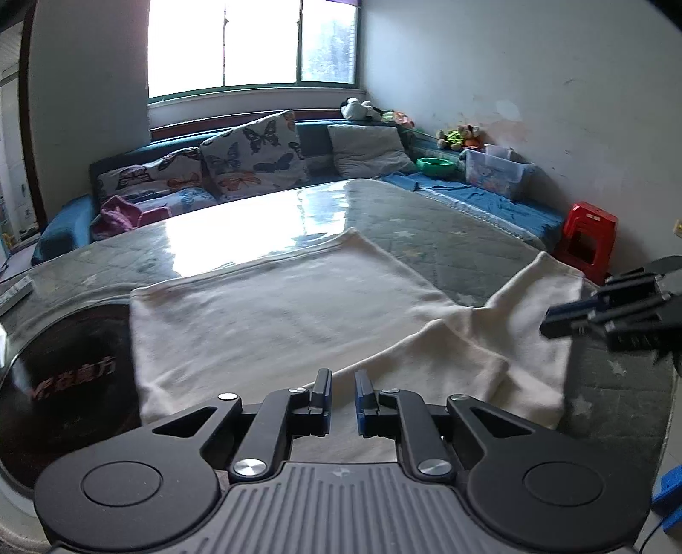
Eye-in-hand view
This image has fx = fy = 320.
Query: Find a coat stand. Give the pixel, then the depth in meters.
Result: Not visible
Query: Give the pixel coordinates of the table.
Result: 448,239
